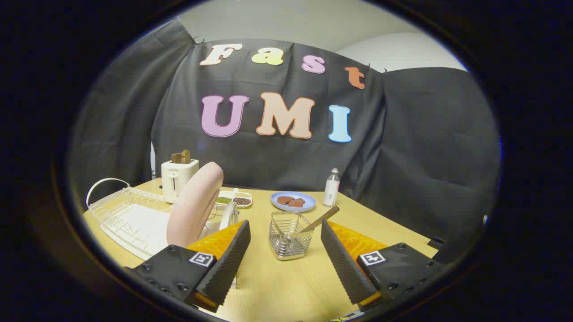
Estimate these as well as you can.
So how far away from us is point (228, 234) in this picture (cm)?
11 centimetres
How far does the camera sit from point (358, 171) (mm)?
1129 millimetres
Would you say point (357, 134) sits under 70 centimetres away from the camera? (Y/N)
N
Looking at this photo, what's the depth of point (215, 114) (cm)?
79 centimetres
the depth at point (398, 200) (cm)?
88 centimetres
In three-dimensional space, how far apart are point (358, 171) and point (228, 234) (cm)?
120 centimetres
